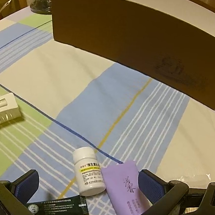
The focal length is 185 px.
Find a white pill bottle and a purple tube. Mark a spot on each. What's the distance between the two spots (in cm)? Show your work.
White pill bottle: pixel (89, 171), depth ≈ 17.0 cm
Purple tube: pixel (126, 189), depth ≈ 17.4 cm
Gap across the image ≈ 4.2 cm
Depth gap = 17.4 - 17.0 = 0.4 cm
Distance = √(gap across the image² + depth gap²) = √(4.2² + 0.4²) = 4.2 cm
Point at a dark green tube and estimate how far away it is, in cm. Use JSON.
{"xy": [60, 207], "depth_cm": 16.4}
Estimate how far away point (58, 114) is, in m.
0.238
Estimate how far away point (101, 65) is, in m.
0.296
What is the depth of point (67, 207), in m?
0.166
